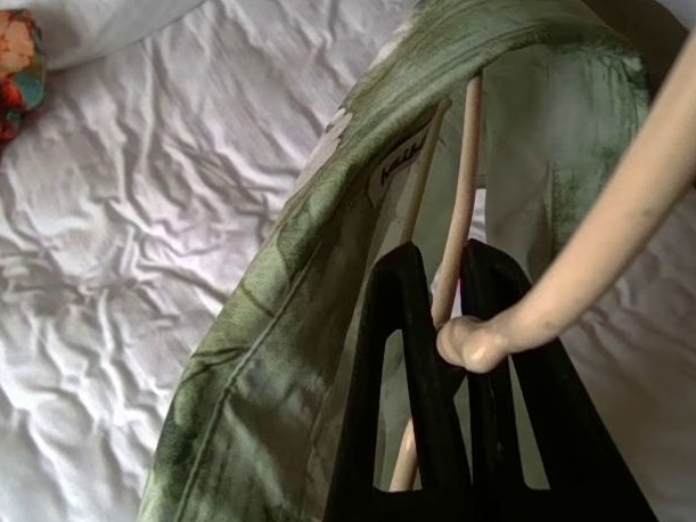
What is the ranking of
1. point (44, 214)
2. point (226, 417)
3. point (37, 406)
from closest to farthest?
point (226, 417), point (37, 406), point (44, 214)

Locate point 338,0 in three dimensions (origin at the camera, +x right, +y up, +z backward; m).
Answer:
(-0.014, 0.376, -1.093)

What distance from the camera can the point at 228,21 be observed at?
43.21 inches

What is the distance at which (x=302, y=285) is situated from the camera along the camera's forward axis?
158mm

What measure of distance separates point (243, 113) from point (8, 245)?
340 millimetres

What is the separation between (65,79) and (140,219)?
0.274 m

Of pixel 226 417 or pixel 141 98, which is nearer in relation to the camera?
pixel 226 417

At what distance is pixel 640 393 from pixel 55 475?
62.8 centimetres

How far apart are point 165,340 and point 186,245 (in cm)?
12.6

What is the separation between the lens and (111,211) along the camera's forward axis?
0.938m

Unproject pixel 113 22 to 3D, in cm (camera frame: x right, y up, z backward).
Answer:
(-32.1, 32.4, -103.7)

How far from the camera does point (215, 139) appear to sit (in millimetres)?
988

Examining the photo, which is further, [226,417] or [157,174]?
[157,174]

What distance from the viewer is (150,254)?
906 mm

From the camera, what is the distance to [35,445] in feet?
2.583

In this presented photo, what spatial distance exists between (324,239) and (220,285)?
2.384ft

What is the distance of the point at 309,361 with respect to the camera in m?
0.163

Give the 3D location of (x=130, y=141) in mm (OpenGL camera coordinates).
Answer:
(-288, 155, -994)

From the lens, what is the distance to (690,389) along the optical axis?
2.529 ft

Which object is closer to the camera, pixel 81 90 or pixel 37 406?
pixel 37 406

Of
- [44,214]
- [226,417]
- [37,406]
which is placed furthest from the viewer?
[44,214]

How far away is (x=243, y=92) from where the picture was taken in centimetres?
102.3

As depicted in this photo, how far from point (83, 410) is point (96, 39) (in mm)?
522
